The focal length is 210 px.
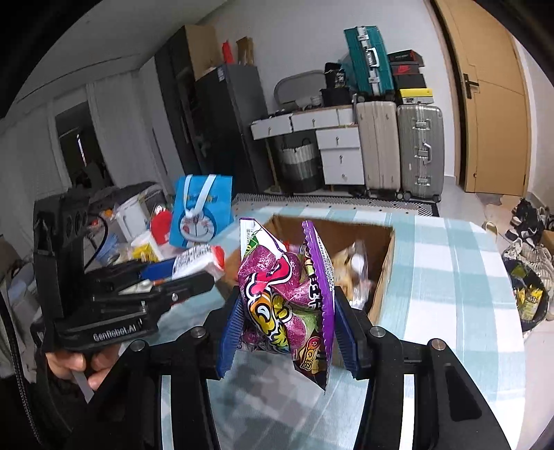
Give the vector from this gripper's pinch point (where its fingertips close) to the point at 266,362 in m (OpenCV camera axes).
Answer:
(-0.028, 0.122, 0.108)

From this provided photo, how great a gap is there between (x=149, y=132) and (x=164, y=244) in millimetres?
2782

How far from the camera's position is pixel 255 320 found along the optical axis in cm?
9.8

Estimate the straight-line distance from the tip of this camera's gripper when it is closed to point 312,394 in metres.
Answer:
0.153

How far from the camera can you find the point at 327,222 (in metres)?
0.304

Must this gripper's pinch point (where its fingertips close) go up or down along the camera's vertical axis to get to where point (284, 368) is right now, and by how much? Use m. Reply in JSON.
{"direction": "down", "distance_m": 0.123}

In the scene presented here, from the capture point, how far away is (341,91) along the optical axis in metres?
1.342

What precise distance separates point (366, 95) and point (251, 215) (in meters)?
1.403

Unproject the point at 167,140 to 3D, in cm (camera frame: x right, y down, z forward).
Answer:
(-166.6, -137.6, 238.4)

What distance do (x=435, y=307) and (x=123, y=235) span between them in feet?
3.739

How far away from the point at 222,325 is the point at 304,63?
2.374 metres

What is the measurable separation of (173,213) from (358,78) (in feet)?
5.121

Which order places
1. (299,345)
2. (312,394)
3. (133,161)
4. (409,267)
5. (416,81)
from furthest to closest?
(133,161), (416,81), (409,267), (312,394), (299,345)

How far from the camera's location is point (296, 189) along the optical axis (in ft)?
6.507

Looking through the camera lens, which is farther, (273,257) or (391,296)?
(391,296)

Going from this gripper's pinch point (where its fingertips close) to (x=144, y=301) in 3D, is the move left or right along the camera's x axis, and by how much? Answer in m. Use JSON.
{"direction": "left", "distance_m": 0.078}

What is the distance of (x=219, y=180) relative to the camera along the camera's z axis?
59.4cm

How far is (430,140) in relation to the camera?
3.789ft

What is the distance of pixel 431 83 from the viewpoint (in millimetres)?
1204

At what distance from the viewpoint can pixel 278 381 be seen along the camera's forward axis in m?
0.212

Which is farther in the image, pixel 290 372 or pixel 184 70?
pixel 184 70

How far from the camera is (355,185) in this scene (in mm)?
1726

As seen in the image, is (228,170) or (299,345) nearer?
(299,345)

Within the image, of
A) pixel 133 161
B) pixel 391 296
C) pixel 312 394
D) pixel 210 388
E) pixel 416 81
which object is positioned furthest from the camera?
pixel 133 161

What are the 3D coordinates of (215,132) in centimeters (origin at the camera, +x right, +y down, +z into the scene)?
(-77.6, -114.1, 198.8)

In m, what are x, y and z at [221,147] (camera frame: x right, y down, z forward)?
(-0.718, -0.989, 2.076)

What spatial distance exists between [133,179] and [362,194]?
3.203m
